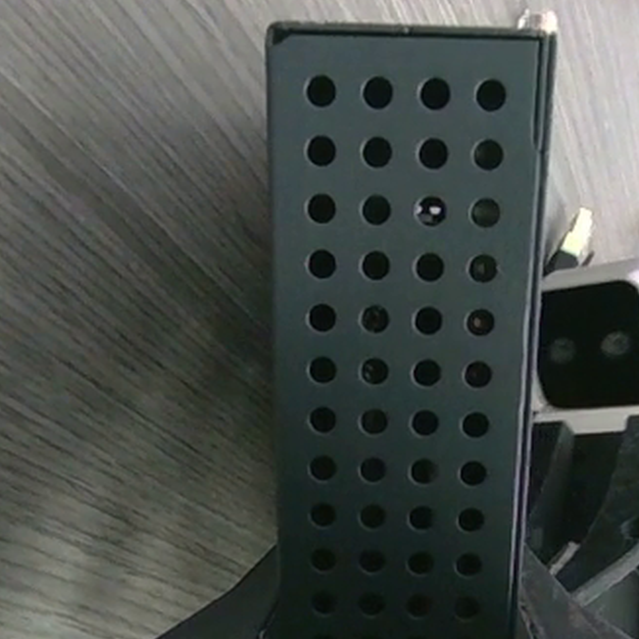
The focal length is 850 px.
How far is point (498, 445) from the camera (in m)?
0.086
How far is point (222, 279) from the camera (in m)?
0.179
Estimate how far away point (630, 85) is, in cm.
41.2
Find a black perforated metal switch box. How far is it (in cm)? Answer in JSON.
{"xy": [410, 108], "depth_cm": 7.7}
